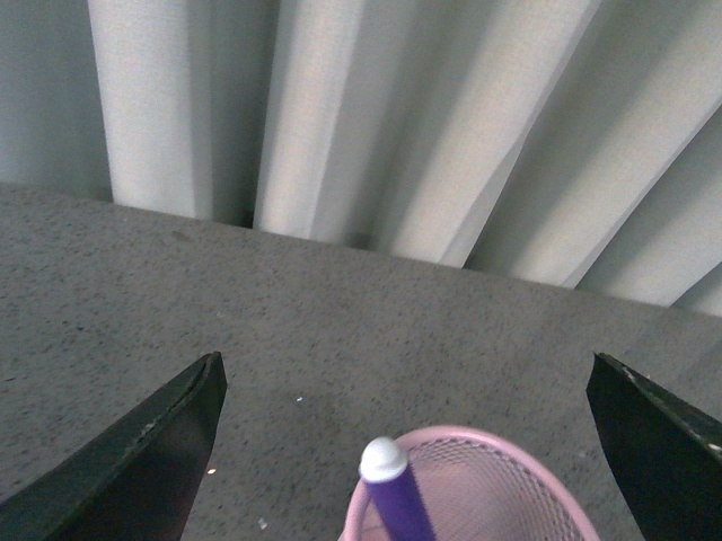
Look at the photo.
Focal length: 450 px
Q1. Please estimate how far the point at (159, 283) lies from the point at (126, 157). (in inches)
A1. ~4.2 in

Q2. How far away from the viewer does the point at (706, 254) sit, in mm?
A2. ~435 mm

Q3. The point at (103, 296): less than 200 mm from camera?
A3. no

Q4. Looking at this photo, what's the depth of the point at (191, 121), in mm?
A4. ~317 mm

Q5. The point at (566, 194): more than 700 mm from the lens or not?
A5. no

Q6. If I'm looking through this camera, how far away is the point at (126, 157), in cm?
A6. ~34.2 cm

